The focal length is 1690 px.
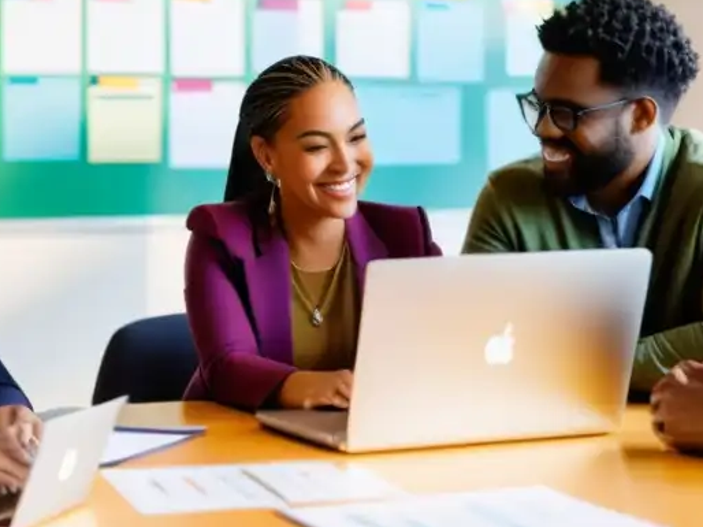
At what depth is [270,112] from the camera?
9.16 ft

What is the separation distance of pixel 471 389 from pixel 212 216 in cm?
65

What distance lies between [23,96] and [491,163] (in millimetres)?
1286

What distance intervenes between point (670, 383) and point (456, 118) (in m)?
2.37

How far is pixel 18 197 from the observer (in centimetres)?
417

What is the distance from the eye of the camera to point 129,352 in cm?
296

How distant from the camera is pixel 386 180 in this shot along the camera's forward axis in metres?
4.51

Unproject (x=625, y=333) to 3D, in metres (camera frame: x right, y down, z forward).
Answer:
(0.38, 0.10, 2.38)

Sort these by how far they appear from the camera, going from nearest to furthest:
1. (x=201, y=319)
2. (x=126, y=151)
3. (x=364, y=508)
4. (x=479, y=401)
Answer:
1. (x=364, y=508)
2. (x=479, y=401)
3. (x=201, y=319)
4. (x=126, y=151)

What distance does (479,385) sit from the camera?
2.29m

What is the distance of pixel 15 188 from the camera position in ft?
13.7

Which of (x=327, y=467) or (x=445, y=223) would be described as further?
(x=445, y=223)

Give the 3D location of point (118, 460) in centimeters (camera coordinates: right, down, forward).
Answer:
(-30, 25, 219)

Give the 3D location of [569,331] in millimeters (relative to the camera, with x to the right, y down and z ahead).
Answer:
(297, 93, 2316)

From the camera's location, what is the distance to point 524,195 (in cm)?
287

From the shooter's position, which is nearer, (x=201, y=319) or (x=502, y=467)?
(x=502, y=467)

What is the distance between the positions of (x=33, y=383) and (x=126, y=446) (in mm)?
1993

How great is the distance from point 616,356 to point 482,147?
7.40ft

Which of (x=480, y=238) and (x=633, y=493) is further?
(x=480, y=238)

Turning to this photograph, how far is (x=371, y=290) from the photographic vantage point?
2.14m

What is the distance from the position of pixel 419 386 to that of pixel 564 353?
0.22m

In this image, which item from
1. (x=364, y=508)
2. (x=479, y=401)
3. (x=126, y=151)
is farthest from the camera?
(x=126, y=151)

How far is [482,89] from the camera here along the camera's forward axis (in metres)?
4.58
